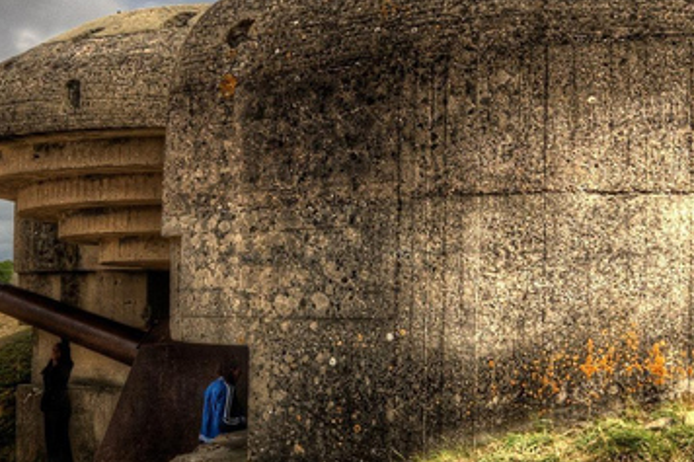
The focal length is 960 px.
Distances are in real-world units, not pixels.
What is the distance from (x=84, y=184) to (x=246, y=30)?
3.10 m

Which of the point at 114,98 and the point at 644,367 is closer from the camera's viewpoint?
the point at 644,367

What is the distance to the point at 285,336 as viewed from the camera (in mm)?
4800

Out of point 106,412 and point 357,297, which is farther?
point 106,412

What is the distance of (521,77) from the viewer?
14.9ft

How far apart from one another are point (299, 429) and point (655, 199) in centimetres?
197

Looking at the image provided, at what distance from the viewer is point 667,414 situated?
438 centimetres

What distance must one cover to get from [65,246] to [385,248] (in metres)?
5.92

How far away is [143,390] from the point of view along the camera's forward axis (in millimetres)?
6808

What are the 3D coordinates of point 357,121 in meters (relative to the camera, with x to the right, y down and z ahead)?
(0.04, -0.53, 4.71)

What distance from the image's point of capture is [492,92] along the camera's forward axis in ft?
14.9

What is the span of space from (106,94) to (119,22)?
4.42ft

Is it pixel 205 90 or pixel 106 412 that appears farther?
pixel 106 412

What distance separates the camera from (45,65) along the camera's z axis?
7.54m

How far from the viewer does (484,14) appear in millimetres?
4609

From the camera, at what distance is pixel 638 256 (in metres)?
4.53

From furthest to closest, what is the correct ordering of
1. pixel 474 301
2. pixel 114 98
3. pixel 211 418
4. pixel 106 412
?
pixel 106 412
pixel 114 98
pixel 211 418
pixel 474 301

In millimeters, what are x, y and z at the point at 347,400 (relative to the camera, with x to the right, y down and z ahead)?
(-1, 817, 4640)

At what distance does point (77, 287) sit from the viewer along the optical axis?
9.69 metres

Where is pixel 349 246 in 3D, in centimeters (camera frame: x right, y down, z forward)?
(1, 8, 470)

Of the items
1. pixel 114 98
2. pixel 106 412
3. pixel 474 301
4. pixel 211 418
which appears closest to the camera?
pixel 474 301

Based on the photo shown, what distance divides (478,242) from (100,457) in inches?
140

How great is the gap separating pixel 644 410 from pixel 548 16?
6.00 feet
